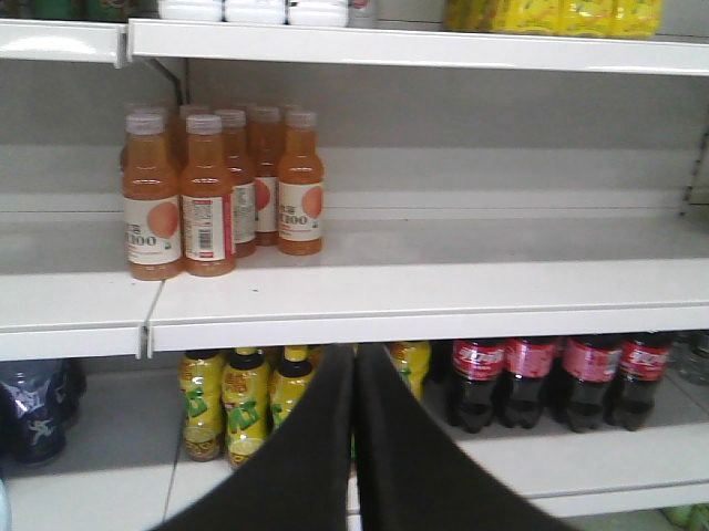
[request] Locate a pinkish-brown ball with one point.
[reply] Not in this picture
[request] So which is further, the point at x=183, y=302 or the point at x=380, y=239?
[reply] The point at x=380, y=239
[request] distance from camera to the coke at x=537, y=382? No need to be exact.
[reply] 861 mm
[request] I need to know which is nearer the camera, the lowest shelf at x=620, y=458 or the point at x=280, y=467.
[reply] The point at x=280, y=467
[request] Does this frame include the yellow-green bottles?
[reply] Yes
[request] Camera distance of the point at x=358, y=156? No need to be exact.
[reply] 908 mm
